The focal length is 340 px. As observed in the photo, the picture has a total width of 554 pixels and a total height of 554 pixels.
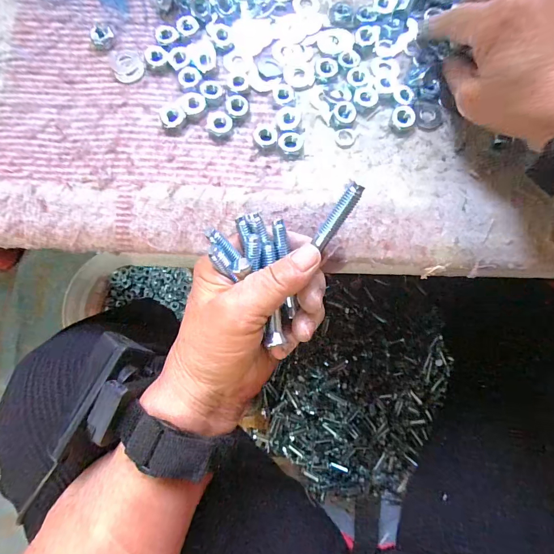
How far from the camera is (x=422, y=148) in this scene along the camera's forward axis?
0.24 m

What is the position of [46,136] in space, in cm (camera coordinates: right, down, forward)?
(-15.8, -9.6, 23.2)

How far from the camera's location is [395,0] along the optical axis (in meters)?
0.26

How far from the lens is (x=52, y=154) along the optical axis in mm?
228

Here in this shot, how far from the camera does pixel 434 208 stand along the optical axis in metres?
0.23

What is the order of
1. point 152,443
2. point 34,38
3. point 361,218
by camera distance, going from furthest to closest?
point 34,38, point 361,218, point 152,443

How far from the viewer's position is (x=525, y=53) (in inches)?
7.20

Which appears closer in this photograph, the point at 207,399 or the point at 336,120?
the point at 207,399

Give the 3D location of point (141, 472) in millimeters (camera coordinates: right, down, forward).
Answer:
(-70, 101, 175)

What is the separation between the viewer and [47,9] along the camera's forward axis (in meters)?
0.25

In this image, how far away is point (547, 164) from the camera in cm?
19.1

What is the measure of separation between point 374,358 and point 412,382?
11.9 centimetres

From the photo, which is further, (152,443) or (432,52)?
(432,52)

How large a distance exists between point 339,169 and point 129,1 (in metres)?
0.20

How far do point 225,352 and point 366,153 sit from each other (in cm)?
16.8

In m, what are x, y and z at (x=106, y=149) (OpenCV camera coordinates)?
(-0.115, -0.086, 0.229)

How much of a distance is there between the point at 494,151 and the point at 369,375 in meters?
0.42

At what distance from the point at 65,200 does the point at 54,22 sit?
0.15 meters

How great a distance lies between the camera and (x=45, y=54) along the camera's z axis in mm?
247

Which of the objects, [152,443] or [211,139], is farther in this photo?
[211,139]

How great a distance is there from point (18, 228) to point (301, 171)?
186mm

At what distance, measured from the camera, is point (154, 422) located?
178mm

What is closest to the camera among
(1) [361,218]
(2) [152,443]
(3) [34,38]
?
(2) [152,443]
